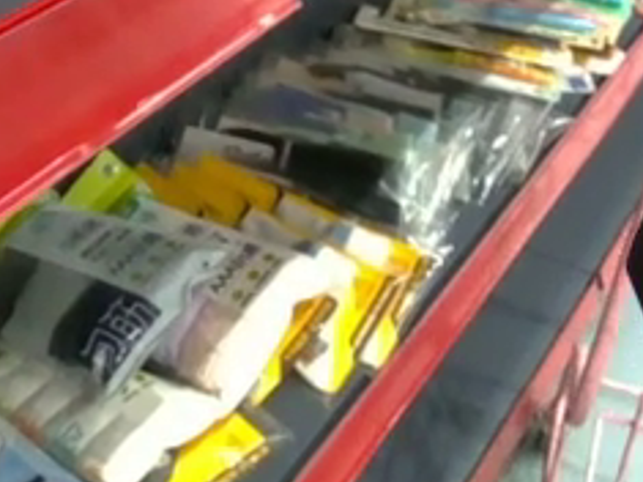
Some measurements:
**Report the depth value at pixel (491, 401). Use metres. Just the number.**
1.115

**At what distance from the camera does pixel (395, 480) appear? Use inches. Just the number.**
40.1

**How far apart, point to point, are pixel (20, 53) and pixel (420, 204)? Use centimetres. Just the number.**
57.6

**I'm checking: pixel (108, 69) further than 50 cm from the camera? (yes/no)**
no

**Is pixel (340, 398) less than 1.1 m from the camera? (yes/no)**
yes

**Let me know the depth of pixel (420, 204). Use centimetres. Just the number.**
75.6

